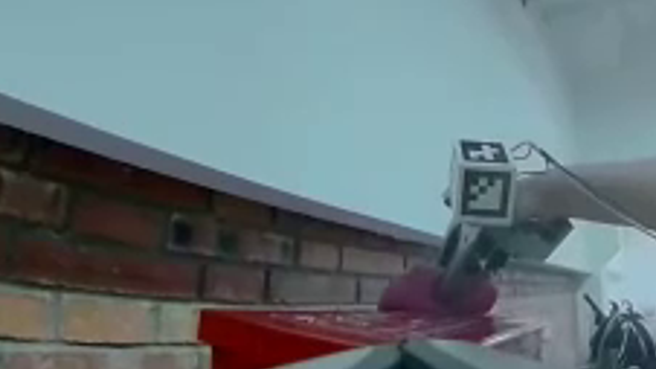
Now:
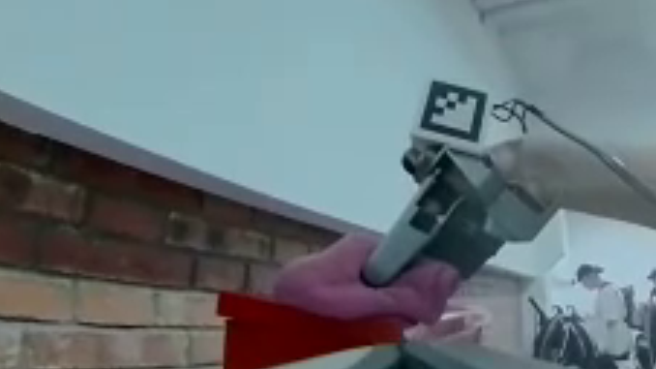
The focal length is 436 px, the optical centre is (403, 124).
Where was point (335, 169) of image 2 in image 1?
[363, 160]
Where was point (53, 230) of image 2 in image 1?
[30, 236]
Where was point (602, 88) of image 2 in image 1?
[652, 71]
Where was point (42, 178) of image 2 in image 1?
[15, 176]
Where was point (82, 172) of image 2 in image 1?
[64, 169]
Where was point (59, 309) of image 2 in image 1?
[39, 325]
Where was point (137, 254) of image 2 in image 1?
[133, 261]
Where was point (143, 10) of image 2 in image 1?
out of view
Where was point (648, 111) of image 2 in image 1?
out of view
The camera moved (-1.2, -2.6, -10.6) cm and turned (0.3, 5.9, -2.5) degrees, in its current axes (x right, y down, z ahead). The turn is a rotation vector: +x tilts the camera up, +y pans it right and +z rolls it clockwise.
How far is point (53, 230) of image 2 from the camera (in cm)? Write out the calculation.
Match in image 1: (30, 236)
Lens distortion: too large to triangulate
Estimated depth ≈ 42.8 cm
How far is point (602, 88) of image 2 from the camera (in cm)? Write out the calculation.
Match in image 1: (652, 71)
Lens distortion: too large to triangulate
Estimated depth ≈ 355.2 cm
